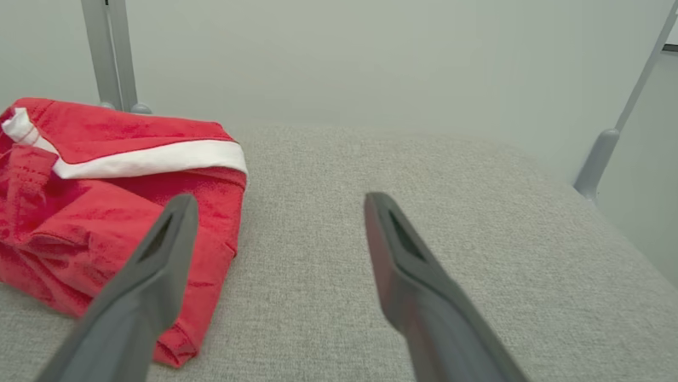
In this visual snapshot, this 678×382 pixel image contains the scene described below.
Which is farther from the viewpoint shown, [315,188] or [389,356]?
[315,188]

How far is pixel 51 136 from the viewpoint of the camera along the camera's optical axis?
0.24 metres

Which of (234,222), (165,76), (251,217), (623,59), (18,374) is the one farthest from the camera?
(623,59)

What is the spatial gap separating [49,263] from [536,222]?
0.35 metres

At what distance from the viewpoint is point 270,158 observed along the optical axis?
1.254ft

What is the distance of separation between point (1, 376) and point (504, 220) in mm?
351

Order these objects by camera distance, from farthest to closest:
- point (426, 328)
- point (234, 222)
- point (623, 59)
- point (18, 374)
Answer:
point (623, 59), point (234, 222), point (18, 374), point (426, 328)

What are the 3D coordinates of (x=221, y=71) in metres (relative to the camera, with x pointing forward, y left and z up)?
(0.748, 0.215, 0.222)

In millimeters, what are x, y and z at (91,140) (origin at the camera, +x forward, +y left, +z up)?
(248, 159, 32)

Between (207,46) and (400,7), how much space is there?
34.5 centimetres

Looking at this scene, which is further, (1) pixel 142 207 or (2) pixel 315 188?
(2) pixel 315 188

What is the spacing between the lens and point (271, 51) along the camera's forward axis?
0.74m

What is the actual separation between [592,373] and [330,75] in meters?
0.64

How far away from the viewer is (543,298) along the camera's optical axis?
0.961 feet

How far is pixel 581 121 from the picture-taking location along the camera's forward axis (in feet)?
3.01

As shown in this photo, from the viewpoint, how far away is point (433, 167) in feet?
1.37

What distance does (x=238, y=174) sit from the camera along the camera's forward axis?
0.877ft

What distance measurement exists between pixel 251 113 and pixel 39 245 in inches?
25.58

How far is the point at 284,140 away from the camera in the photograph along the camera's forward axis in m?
0.42

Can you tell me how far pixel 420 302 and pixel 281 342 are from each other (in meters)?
0.16

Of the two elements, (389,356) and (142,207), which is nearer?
(142,207)

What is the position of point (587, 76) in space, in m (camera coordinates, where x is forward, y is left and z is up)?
(0.864, -0.463, 0.217)

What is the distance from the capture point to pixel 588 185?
38.90 inches
